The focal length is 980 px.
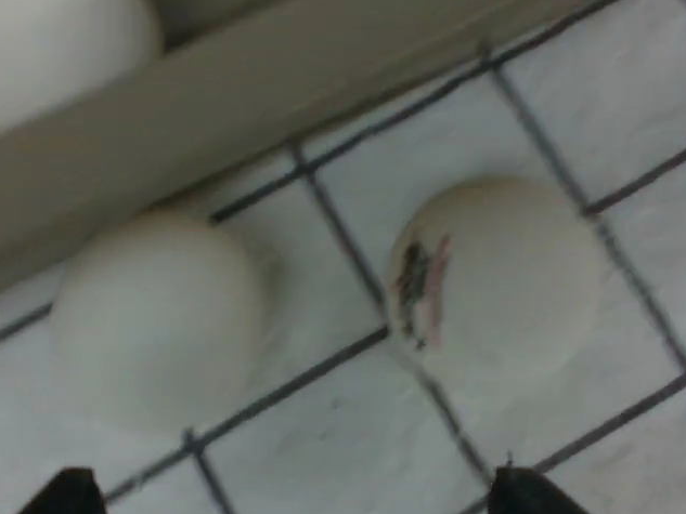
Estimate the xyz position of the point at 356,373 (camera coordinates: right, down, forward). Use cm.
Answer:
(0.3, 2.4, 19.8)

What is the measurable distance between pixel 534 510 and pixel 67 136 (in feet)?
0.22

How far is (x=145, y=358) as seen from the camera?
0.542 feet

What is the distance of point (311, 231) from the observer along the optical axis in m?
0.21

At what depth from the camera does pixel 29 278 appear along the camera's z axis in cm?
19.9

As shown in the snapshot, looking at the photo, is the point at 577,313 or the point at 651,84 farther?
the point at 651,84

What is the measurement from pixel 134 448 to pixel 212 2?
10.0 cm

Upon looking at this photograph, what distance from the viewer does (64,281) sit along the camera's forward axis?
17.0 centimetres

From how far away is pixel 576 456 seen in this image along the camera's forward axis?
196 millimetres

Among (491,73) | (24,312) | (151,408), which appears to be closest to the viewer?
(151,408)

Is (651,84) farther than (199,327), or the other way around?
(651,84)

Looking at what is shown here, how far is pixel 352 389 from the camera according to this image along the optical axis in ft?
0.65

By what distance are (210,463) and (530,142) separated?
0.10 metres

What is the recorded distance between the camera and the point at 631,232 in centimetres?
21.2

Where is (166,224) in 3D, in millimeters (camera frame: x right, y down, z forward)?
(-31, -6, 171)

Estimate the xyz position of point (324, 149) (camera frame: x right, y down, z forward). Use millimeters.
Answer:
(-4, -23, 212)

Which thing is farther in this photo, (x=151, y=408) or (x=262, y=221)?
(x=262, y=221)

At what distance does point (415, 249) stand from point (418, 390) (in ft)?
0.12

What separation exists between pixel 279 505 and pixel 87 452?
0.04 meters

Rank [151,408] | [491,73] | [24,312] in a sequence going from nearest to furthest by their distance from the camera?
[151,408] < [24,312] < [491,73]

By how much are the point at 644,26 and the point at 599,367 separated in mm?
81

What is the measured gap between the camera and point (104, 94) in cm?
11.4

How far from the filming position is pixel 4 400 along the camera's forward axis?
19.1cm
